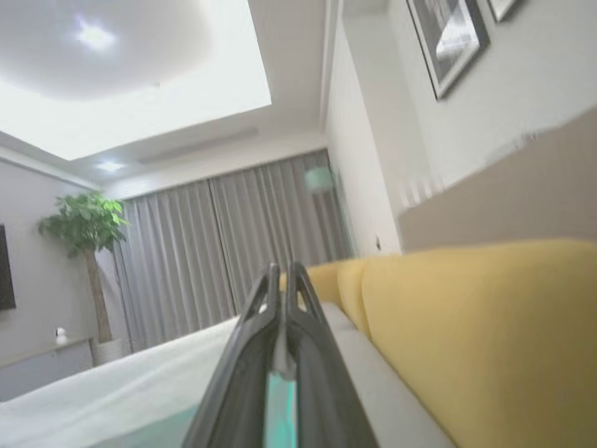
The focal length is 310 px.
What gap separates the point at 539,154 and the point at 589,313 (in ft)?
1.25

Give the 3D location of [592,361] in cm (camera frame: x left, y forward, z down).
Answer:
(-42.7, 43.7, 19.8)

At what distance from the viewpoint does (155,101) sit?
266.9cm

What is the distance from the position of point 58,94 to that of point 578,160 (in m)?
3.07

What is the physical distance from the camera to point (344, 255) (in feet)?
11.88

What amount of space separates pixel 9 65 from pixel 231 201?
7.453 ft

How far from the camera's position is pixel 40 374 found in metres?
2.00

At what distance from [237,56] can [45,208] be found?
7.702 ft

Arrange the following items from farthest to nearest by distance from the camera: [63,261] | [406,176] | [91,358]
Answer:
1. [63,261]
2. [91,358]
3. [406,176]

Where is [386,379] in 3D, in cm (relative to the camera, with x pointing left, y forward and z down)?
(-25.5, 86.9, 44.9)

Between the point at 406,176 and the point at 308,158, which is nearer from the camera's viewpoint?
the point at 406,176

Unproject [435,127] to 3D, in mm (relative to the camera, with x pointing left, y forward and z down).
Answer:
(-707, 1672, -494)

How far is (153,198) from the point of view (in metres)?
3.84

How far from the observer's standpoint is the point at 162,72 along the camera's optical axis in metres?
2.38

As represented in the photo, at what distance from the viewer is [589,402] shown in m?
0.43

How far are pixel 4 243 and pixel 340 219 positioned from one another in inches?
125.88

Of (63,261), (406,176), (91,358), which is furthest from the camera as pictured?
(63,261)

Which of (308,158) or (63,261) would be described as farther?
(308,158)

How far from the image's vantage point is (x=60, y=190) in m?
3.12

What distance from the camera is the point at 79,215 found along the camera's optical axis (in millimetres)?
2877

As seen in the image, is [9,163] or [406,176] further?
[9,163]

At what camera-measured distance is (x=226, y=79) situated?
8.577ft

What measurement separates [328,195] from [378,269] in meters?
2.55
